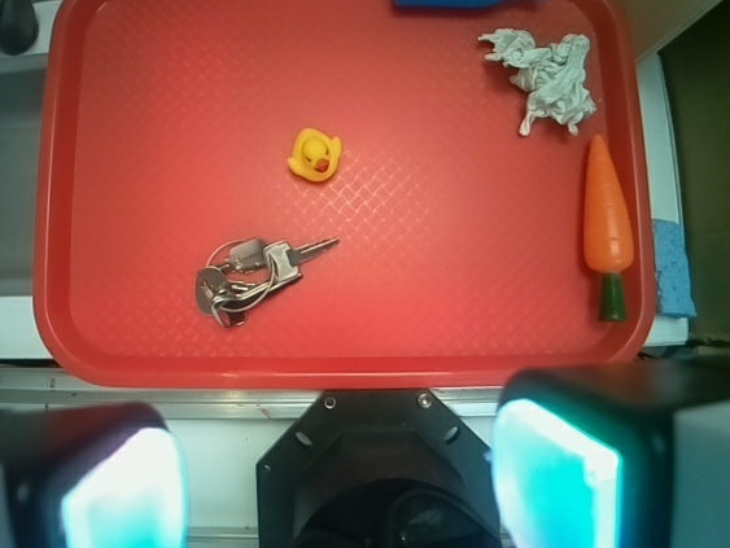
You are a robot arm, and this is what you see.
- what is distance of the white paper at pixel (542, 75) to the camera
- around 11.4 inches
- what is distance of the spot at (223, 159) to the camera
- around 11.2 inches
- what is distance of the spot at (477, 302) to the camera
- around 11.4 inches
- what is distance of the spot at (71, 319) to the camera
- around 10.6 inches
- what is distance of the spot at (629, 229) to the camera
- around 11.2 inches
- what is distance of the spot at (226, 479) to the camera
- around 10.7 inches
